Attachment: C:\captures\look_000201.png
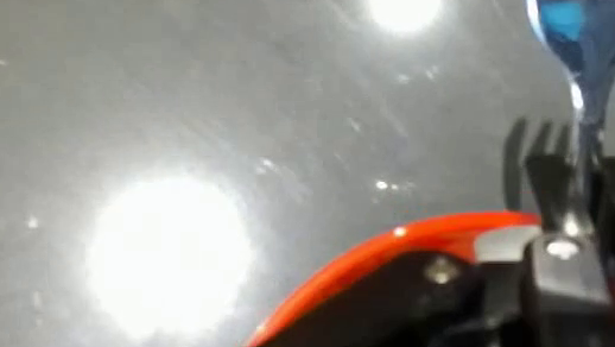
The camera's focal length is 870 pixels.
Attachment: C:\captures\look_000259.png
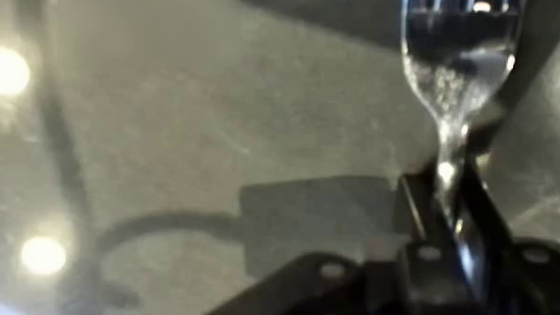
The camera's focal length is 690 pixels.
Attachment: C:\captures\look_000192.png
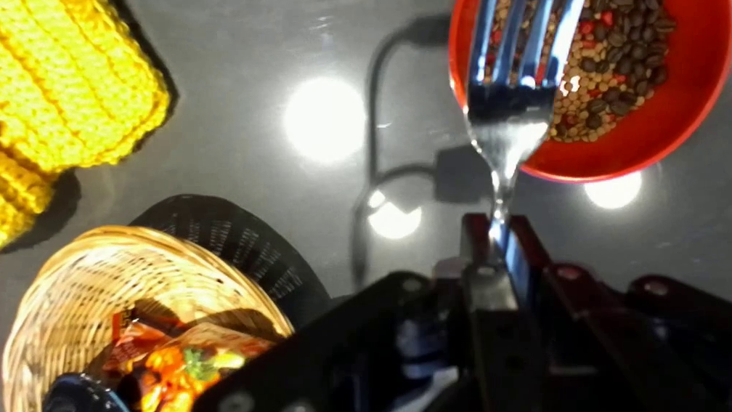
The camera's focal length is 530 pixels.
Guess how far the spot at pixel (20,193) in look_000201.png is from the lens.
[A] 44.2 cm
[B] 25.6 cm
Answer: B
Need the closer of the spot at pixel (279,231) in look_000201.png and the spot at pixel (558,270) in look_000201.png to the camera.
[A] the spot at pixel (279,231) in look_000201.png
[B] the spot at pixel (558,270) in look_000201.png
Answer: B
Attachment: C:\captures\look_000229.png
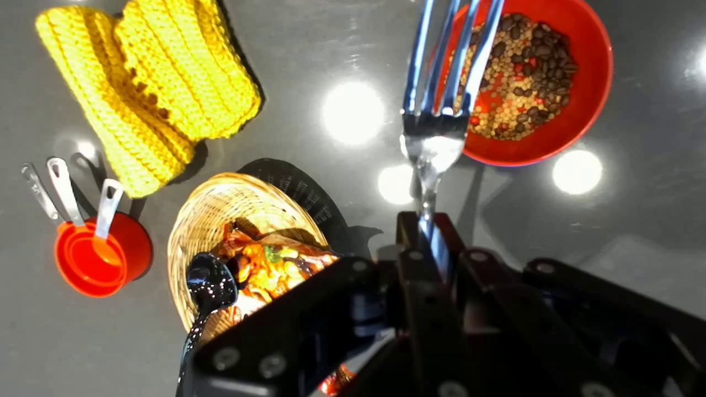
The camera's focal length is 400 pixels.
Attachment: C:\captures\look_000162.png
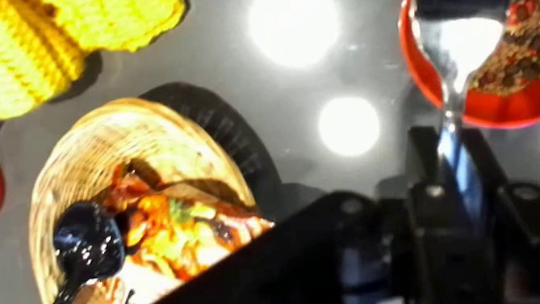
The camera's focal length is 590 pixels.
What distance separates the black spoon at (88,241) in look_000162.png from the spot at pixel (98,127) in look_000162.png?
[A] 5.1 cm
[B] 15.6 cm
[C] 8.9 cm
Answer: C
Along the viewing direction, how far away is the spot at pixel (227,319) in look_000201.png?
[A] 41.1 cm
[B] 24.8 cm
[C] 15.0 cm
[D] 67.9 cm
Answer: B
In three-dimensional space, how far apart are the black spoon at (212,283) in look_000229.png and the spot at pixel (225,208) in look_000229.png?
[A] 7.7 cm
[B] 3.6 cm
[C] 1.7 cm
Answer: A
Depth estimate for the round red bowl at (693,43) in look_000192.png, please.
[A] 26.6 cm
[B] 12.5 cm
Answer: A
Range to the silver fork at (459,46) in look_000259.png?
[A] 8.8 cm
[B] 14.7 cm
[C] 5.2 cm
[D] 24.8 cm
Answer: B
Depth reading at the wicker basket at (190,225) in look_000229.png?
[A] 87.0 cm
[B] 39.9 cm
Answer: B
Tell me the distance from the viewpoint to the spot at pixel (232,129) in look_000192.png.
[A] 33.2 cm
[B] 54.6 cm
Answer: A
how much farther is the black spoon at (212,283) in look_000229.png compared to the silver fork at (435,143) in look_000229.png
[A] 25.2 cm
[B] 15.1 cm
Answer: A
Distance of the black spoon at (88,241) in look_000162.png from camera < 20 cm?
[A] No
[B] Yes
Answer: A
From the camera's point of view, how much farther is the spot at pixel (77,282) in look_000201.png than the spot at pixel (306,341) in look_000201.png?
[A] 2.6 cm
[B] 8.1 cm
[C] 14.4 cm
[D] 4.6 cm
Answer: C
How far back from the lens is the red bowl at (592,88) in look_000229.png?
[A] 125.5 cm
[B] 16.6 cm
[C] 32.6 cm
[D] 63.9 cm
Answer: C
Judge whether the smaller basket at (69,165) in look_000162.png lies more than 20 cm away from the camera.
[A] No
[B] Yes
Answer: B
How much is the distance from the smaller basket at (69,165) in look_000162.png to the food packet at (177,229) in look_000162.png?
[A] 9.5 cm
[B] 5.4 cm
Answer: A
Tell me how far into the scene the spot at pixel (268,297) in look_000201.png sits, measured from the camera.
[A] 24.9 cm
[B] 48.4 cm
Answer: A
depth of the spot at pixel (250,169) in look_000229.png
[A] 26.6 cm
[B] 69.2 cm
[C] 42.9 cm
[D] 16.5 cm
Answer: C
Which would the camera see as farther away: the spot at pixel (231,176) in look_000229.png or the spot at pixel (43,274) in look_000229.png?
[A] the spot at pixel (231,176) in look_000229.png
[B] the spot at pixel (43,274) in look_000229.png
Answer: B
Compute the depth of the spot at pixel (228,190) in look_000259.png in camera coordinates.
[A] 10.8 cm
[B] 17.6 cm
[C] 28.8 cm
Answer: B
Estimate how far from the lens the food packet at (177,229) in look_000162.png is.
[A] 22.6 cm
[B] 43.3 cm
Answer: B
